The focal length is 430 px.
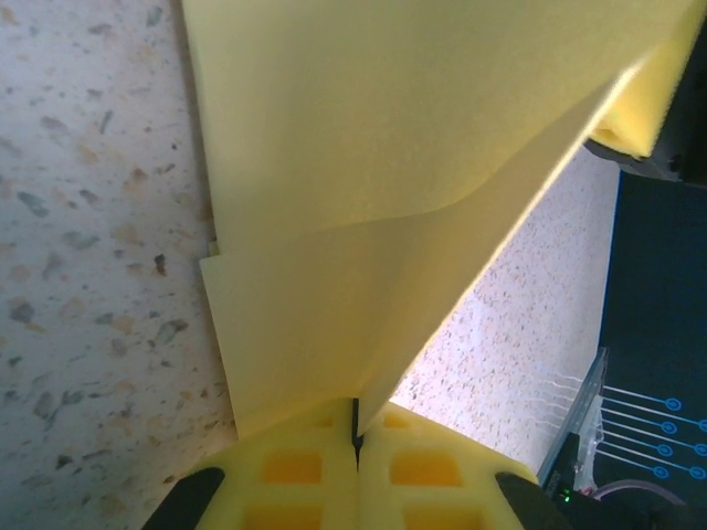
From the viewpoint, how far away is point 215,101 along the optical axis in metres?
0.074

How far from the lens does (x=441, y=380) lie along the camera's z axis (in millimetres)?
171

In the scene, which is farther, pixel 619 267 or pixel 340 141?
pixel 619 267

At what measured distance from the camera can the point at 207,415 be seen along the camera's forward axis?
84 millimetres

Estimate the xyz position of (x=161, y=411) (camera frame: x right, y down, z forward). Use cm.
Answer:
(-3.4, 2.6, 7.6)

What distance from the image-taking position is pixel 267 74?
77 millimetres

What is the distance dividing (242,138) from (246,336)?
0.126 ft

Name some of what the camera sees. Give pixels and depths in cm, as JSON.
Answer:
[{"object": "sheet", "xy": [387, 166], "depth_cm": 8.2}]

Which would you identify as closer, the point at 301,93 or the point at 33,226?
the point at 33,226

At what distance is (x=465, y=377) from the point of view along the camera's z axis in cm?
19.2

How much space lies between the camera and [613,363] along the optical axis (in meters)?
0.619

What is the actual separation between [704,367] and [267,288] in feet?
2.226

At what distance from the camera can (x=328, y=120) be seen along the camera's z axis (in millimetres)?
81

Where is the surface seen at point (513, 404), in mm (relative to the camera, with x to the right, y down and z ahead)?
(97, 86, 261)

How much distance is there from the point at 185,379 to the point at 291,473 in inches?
1.13

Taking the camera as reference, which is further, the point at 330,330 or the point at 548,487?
the point at 548,487

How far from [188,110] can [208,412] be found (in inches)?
2.22

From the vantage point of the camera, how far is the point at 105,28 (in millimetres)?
61
